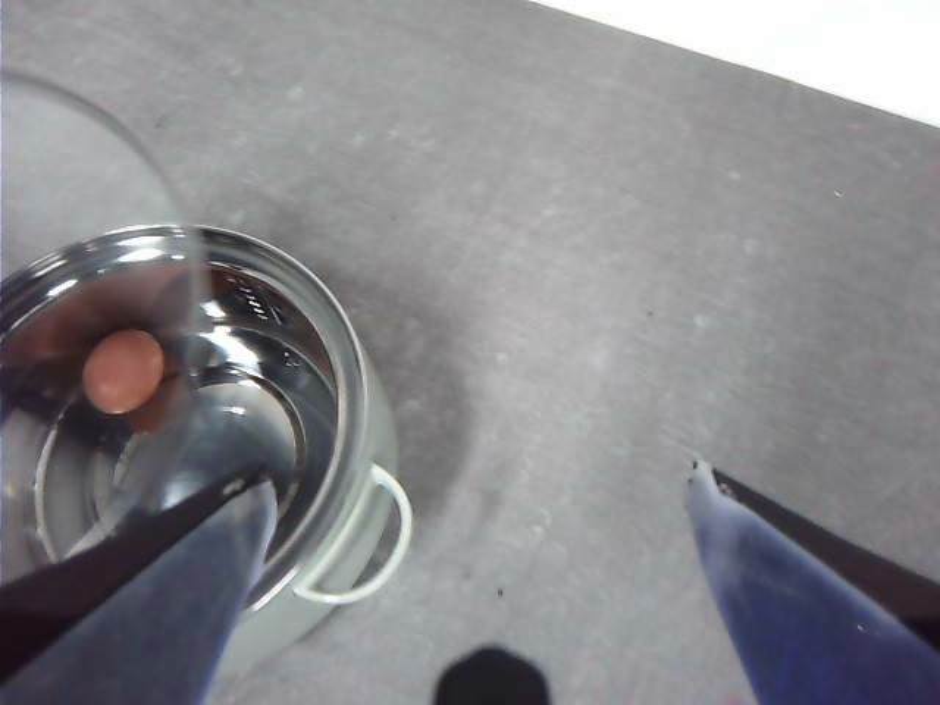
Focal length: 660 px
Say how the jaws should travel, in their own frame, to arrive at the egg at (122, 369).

Go 21.9 cm to the left, 8.6 cm down and 26.0 cm forward.

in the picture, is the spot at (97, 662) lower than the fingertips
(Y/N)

Y.

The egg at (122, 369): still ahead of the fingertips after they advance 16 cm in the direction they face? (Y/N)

Y

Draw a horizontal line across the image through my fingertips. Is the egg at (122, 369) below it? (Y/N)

N.

